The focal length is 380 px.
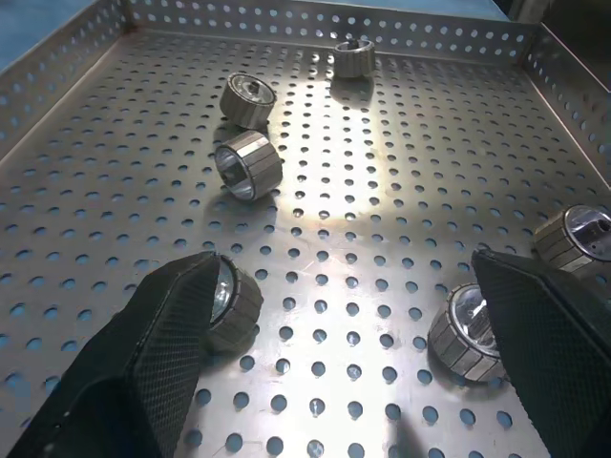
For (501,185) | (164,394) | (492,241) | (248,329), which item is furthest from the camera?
(501,185)

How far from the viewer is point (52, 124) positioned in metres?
0.248

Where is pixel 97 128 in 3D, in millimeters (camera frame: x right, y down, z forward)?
(-139, -72, 249)

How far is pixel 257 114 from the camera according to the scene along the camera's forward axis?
0.802 ft

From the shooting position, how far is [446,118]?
28.8 cm

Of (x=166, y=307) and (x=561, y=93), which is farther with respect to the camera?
(x=561, y=93)

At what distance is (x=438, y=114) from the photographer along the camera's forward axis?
0.956 feet

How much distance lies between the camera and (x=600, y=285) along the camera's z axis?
0.624 ft

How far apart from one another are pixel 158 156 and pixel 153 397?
0.651 feet

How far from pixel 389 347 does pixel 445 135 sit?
0.178 metres

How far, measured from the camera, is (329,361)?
15.5 centimetres

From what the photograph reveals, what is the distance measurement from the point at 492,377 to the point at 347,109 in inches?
8.42

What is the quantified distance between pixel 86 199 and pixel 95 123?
0.250ft

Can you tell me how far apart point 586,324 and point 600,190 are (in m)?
0.237

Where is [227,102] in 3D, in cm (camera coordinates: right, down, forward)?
(-5.0, -8.7, 24.4)

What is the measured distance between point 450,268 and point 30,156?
0.835ft

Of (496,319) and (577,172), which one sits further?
(577,172)

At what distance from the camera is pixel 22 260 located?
0.178 metres

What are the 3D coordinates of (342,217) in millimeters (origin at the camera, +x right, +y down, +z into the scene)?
(21, -10, 211)

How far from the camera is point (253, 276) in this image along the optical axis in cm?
18.1

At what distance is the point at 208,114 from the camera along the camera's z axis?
0.876 ft

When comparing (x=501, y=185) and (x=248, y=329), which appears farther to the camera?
(x=501, y=185)

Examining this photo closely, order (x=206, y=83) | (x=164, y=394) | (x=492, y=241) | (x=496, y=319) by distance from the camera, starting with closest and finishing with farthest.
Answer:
(x=164, y=394), (x=496, y=319), (x=492, y=241), (x=206, y=83)
